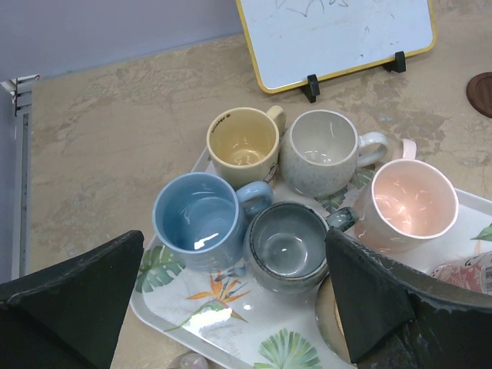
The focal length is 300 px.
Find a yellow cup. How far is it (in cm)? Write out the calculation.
Location: (243, 136)
Opposite edges: (245, 107), (248, 182)
Apparent size = √((248 - 245)² + (182 - 107)²) = 75 px
Actual size ≈ 8.7 cm
Depth = focal length · actual size / apparent size = 300 · 8.7 / 75 = 34.8 cm
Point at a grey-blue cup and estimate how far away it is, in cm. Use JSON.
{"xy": [284, 246], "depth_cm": 35.9}
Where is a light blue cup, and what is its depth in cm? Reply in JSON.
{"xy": [201, 215], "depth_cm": 38.2}
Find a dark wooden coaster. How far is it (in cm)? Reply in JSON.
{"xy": [479, 88], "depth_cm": 46.2}
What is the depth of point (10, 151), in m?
0.474
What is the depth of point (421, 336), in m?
0.069
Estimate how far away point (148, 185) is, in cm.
42.2
